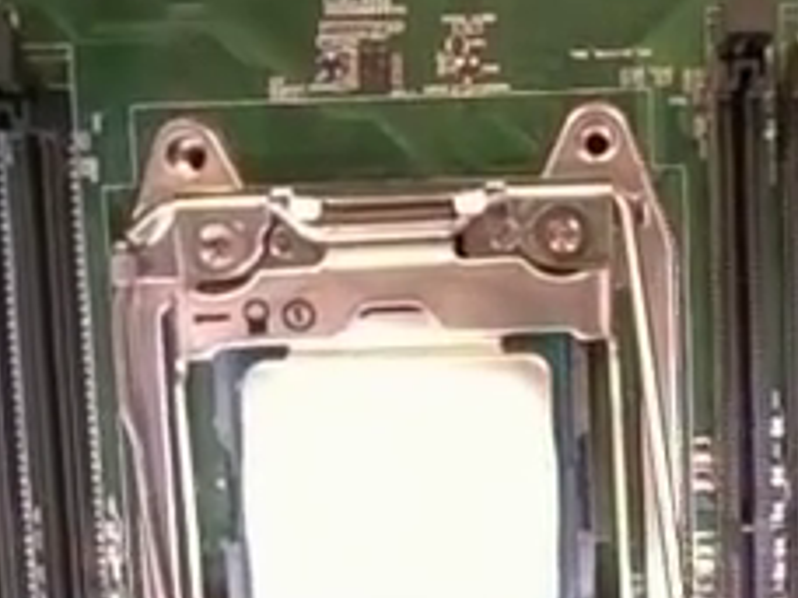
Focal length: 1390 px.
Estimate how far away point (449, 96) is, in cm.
18.8
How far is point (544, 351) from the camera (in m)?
0.18
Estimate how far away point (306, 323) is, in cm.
18.3
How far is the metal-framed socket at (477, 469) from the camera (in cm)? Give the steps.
Real span ≈ 7.4 cm
Edge pixels: (139, 500), (679, 452)
Span in the image = sqrt((679 - 139)^2 + (500 - 452)^2) = 542 px
Distance from the camera = focal length * real span / span in the image = 1390 * 7.4 / 542 = 19.0 cm
